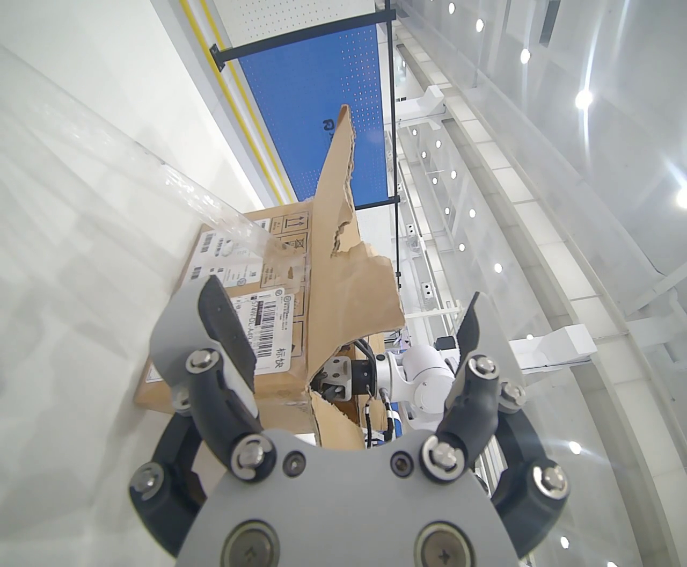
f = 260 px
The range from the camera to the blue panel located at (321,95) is 1.86 m.
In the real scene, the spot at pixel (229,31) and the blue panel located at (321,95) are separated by 0.68 m, point to point.
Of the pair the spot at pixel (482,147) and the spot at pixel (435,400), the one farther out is the spot at pixel (482,147).
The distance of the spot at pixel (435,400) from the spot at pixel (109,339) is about 0.40 m.
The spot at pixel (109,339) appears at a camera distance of 0.21 m.
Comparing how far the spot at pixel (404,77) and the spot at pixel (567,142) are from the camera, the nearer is the spot at pixel (567,142).
